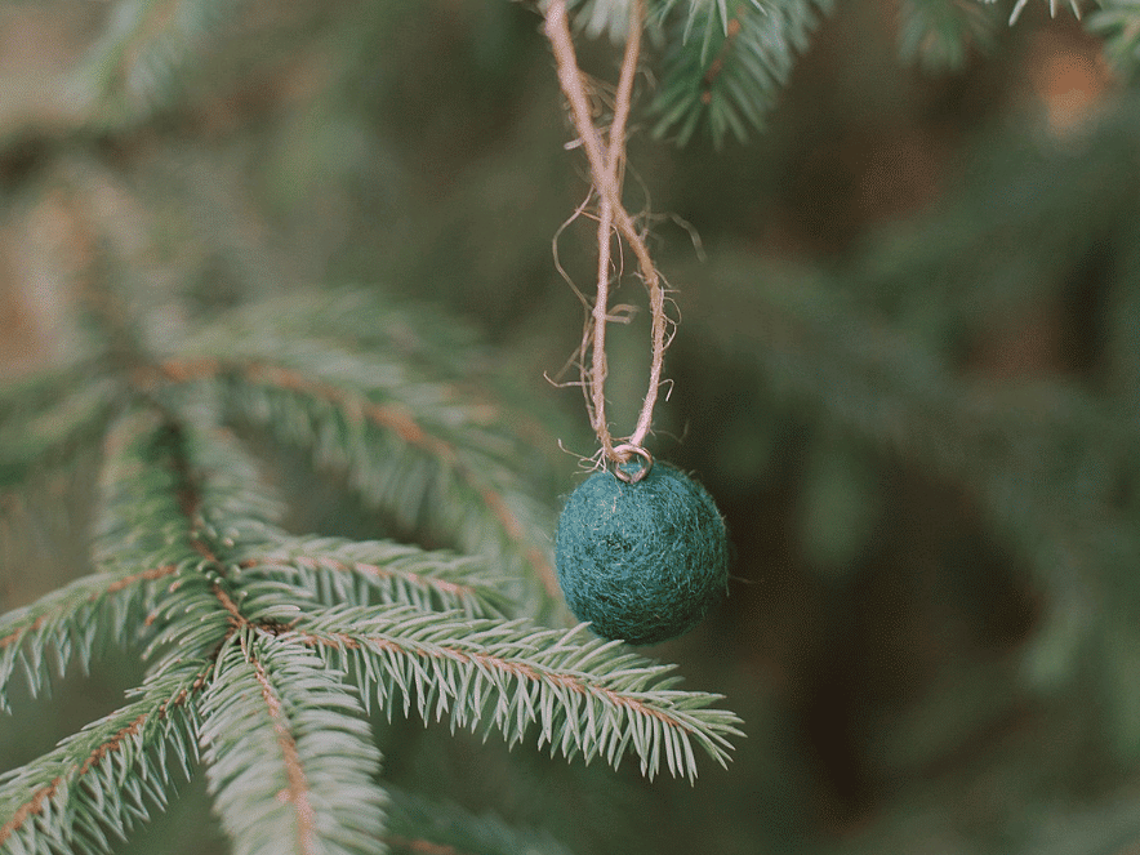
So how far away from us is the felt ball ornament at (641, 553) in this picture (cm)? Reply in plain English.
Answer: About 21.6 centimeters from the camera.
Along the viewing direction, how far away is the hanging ornament at (631, 499) (cm)? Reply in plain English.
Answer: The depth is 22.0 centimeters.
Can you estimate how far the hanging ornament at (631, 499) is from the knotted twine loop at (565, 56) (cm)? Reply in plain English.
Answer: Around 6.3 centimeters.
What's the distance from my viewpoint to the knotted twine loop at (565, 56) (cm)? Reply in plain English.
Answer: I'd estimate 20.4 centimeters.
